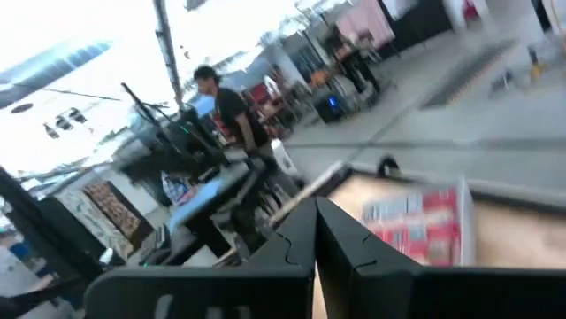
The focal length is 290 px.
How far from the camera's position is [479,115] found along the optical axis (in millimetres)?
2328

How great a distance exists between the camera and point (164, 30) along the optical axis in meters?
3.258

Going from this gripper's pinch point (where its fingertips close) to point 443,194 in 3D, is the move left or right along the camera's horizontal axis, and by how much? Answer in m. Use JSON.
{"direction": "right", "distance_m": 0.242}

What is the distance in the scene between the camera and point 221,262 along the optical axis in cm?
88.6

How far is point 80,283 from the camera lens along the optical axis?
0.700m

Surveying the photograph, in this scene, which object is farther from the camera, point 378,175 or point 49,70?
point 49,70

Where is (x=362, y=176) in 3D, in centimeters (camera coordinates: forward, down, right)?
(83.9, 4.7, 22.1)

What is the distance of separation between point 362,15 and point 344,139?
194.7 cm

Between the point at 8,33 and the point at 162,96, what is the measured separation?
1.596m

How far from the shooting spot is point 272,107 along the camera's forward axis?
479.2 cm

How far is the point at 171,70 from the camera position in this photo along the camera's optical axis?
3.778m

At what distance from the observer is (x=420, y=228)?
42.7cm

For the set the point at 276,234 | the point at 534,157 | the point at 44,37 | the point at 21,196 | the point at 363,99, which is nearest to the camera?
the point at 276,234

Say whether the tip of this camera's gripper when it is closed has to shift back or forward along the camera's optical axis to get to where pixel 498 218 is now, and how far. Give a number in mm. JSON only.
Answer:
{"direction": "forward", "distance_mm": 324}

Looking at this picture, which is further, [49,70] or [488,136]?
[49,70]

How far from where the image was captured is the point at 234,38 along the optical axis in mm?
4376

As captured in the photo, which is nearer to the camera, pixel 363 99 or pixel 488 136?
pixel 488 136

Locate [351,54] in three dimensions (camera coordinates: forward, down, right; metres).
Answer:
(4.085, -1.514, 0.928)

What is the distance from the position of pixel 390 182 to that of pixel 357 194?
0.300 feet

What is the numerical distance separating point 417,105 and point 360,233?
356.0cm

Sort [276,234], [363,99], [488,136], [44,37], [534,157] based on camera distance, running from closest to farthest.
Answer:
[276,234]
[534,157]
[488,136]
[44,37]
[363,99]

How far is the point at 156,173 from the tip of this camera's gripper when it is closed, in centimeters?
67.0

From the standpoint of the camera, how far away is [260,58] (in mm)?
4581

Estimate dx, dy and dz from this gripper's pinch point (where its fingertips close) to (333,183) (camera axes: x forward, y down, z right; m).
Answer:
(0.781, 0.053, 0.136)

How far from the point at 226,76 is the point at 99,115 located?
1884 millimetres

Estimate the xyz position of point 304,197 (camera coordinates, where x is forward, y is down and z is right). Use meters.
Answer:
(0.929, 0.117, 0.059)

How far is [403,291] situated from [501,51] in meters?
4.031
